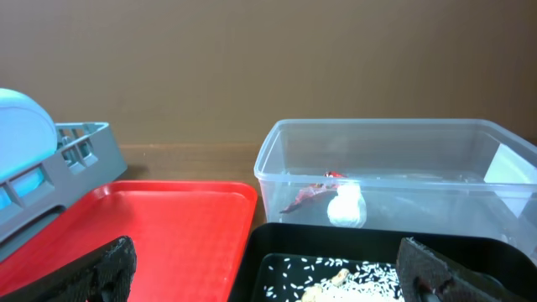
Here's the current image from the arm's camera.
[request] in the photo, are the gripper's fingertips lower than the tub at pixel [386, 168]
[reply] Yes.
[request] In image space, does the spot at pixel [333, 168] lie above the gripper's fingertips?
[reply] Yes.
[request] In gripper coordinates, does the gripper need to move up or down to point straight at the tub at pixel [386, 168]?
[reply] It's down.
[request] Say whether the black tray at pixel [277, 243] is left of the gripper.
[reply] no
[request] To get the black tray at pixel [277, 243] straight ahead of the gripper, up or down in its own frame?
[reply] Go down.
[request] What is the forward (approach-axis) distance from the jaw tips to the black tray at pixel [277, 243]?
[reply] 181 millimetres or so.
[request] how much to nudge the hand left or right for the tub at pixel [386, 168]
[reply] 200 millimetres right.
